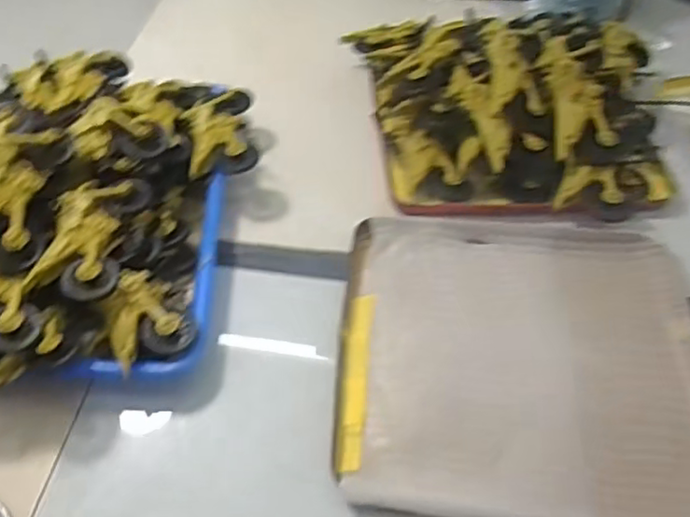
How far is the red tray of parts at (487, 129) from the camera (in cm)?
55.8
